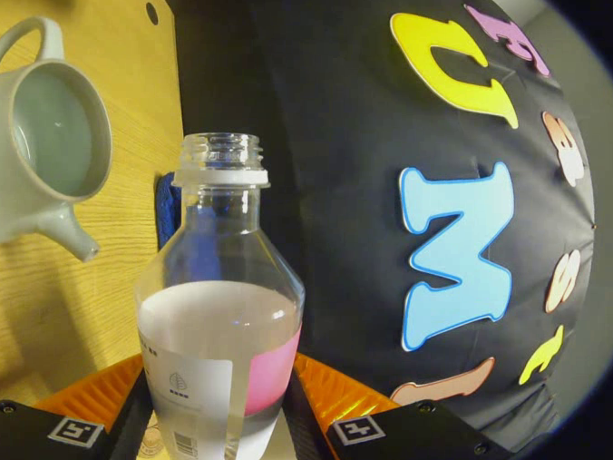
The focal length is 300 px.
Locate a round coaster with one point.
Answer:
[151, 439]

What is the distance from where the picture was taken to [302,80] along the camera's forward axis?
1.442 ft

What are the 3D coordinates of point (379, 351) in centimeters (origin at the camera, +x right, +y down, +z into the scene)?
(15.2, 24.9, 48.6)

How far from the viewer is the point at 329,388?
0.105 m

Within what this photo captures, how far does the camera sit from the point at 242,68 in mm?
430

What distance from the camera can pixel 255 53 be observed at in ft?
1.417

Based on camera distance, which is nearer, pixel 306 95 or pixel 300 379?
pixel 300 379

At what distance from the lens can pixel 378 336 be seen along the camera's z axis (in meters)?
0.483

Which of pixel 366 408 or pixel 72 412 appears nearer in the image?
pixel 72 412

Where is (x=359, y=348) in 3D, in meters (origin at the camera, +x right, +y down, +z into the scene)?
(0.110, 0.237, 0.480)

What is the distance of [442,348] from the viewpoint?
0.513 metres

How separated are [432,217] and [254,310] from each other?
0.464 metres

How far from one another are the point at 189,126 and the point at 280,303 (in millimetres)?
449

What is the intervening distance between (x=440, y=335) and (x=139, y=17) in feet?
2.746

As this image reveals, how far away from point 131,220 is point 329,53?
1.540 ft

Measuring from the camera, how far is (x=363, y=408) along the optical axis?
8.9cm

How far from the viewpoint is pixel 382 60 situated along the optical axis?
455 mm

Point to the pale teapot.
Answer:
(9,158)
